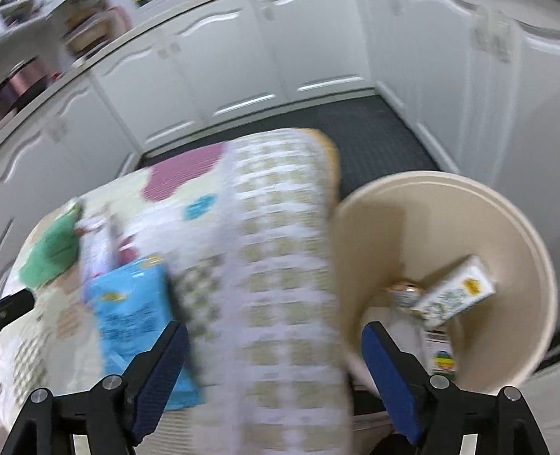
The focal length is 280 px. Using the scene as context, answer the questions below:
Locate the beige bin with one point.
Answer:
[528, 249]

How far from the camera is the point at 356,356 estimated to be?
0.657 feet

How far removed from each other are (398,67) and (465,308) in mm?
982

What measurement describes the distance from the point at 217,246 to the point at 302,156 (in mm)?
122

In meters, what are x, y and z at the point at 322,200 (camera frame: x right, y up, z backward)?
(0.037, 0.024, -0.242)

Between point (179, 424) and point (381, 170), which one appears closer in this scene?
point (179, 424)

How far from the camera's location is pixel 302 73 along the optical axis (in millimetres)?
1245

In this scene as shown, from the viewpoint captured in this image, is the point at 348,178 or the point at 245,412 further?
the point at 348,178

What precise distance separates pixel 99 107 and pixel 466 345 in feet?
5.60

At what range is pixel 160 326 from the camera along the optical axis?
6.29 inches

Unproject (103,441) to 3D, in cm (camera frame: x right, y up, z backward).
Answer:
(-4.1, -4.9, -4.0)

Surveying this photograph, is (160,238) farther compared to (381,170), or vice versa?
(381,170)

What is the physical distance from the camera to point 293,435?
12.1 cm

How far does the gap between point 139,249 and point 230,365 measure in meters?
0.16

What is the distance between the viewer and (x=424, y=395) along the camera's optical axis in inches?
2.43

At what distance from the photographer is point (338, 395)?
0.14 m

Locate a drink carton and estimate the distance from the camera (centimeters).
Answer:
(454, 289), 30.9 centimeters

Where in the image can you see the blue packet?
[138, 307]

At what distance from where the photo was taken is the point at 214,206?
0.846ft

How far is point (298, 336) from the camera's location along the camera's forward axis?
15.9 cm
